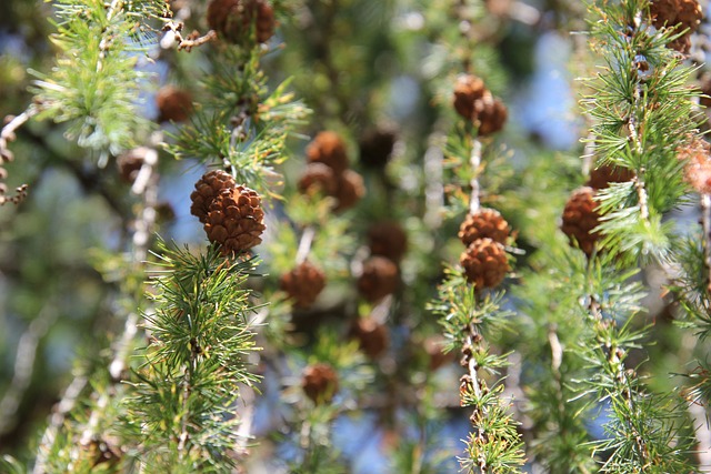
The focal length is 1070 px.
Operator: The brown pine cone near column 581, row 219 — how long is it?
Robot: 27 mm.
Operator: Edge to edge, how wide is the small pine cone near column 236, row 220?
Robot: 20 mm.
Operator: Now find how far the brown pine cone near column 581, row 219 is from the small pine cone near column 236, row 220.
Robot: 138 mm.
